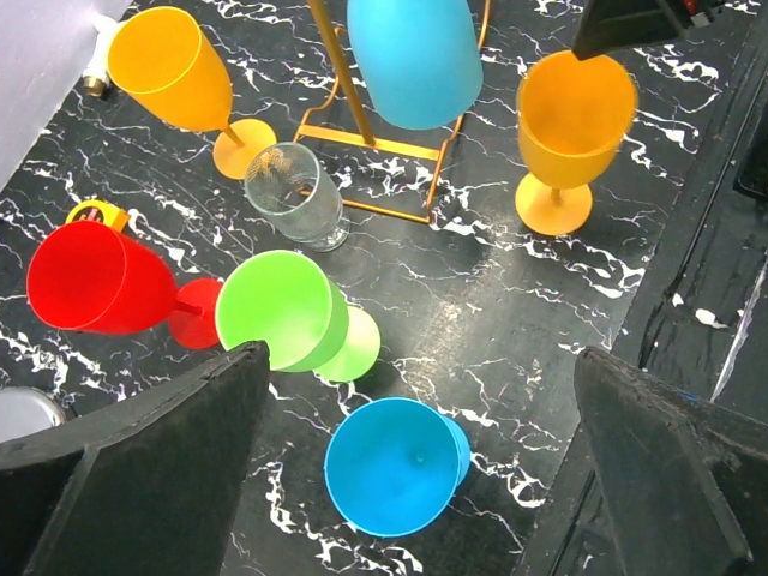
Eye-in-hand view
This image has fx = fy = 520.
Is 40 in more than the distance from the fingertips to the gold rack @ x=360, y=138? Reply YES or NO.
YES
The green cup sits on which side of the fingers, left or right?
I'm going with left.
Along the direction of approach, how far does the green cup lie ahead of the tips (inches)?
Around 6.6 in to go.
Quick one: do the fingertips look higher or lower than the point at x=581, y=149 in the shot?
The fingertips are lower in the shot.
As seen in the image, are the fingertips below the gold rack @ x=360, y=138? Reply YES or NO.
YES.
